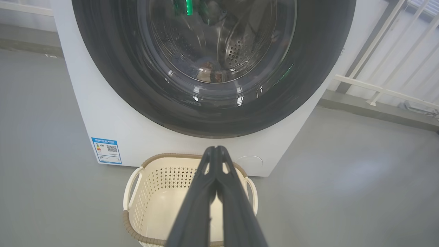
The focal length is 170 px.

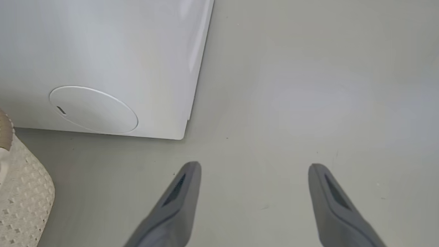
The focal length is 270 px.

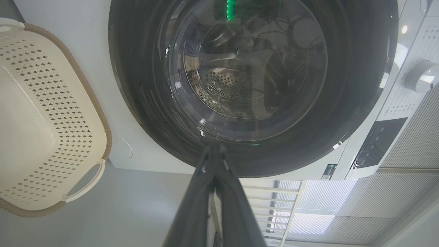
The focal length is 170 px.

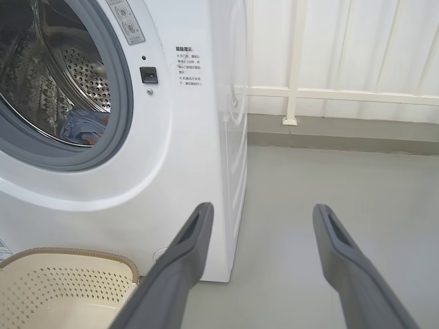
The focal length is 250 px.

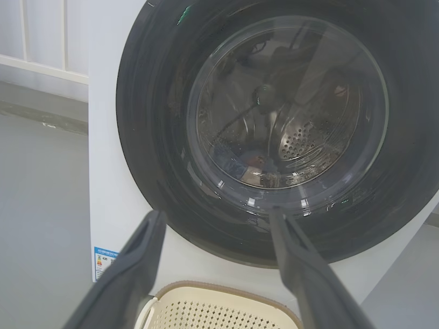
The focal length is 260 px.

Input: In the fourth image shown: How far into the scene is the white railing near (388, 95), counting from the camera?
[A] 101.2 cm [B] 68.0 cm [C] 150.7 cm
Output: A
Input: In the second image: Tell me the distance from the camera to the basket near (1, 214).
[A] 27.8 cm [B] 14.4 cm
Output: A
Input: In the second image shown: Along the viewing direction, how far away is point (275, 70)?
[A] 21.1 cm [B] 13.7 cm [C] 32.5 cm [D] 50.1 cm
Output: D
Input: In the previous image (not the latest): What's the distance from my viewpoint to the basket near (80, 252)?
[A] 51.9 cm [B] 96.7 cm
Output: A
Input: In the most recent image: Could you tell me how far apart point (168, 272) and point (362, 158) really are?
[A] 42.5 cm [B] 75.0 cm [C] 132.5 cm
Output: A
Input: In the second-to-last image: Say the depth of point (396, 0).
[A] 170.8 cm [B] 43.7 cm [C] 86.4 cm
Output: C
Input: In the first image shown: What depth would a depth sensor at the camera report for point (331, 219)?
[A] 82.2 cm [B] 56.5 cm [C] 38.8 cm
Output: B
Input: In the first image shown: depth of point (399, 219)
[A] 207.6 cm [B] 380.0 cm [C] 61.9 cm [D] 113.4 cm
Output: C
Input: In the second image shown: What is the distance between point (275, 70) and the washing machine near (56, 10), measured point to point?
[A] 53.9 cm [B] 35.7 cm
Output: B
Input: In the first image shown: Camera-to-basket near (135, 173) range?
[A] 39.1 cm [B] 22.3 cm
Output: A
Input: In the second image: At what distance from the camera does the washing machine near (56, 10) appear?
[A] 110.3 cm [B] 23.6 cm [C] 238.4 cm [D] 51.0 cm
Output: B
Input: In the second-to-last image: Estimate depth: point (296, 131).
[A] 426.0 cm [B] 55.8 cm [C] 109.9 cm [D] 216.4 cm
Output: C
